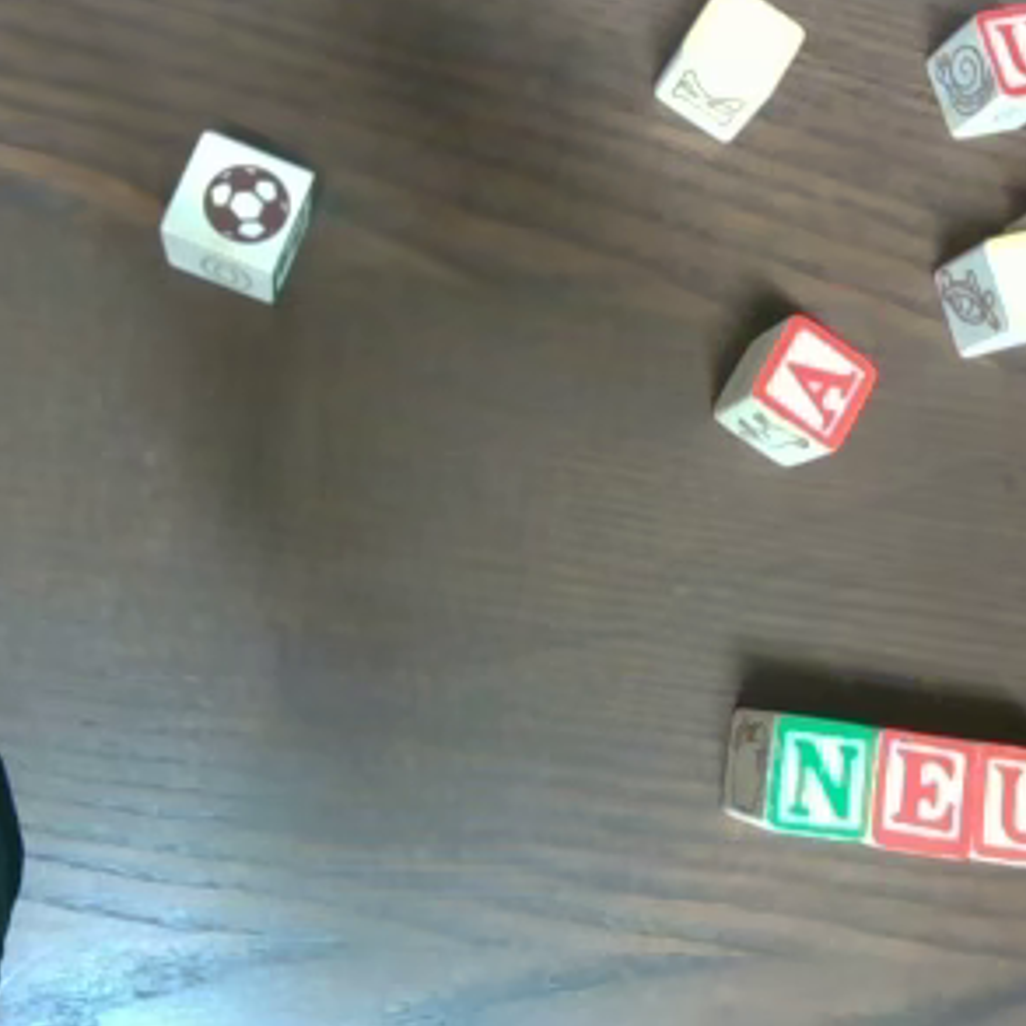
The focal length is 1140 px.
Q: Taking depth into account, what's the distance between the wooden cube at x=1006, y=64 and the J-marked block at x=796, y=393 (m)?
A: 0.135 metres
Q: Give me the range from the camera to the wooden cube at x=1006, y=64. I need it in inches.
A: 14.0 inches
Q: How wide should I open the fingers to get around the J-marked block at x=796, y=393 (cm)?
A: 3.5 centimetres
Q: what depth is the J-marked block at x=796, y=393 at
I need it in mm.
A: 316 millimetres
